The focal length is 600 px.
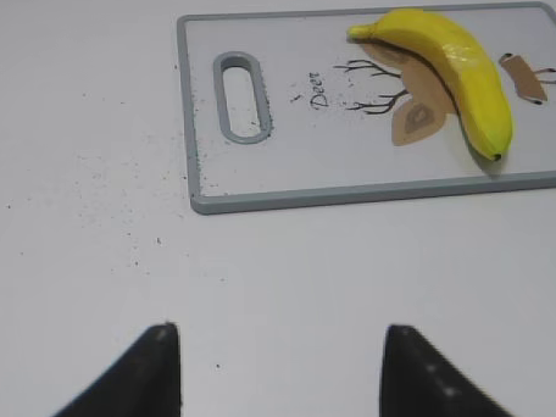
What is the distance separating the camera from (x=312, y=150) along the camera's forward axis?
17.85 inches

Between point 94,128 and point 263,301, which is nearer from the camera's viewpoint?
point 263,301

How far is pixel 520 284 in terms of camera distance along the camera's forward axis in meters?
0.388

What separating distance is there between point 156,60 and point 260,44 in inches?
3.63

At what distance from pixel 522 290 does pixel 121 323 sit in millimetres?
253

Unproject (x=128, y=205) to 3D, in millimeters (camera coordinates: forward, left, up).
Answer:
(421, 105, 2)

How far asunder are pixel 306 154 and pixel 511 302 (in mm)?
176

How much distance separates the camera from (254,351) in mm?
355

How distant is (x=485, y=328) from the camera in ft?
1.209

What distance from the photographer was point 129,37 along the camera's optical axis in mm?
539

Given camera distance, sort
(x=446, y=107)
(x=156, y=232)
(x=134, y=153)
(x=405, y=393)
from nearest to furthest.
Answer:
(x=405, y=393) → (x=156, y=232) → (x=134, y=153) → (x=446, y=107)

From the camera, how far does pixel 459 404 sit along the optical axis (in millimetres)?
88

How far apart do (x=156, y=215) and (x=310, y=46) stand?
220 mm

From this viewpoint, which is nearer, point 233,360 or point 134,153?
point 233,360

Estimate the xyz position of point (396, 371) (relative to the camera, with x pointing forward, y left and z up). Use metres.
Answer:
(0.107, -0.021, -0.029)

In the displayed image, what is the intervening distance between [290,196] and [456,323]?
13.8 centimetres

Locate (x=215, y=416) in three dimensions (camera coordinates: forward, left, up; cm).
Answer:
(33.1, 3.5, -11.5)

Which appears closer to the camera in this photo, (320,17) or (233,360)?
(233,360)

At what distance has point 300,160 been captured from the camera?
447mm

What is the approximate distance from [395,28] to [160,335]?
0.450 metres

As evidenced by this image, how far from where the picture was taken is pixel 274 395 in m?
0.339

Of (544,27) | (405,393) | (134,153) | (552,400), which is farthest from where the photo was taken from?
(544,27)

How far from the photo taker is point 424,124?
0.473 metres
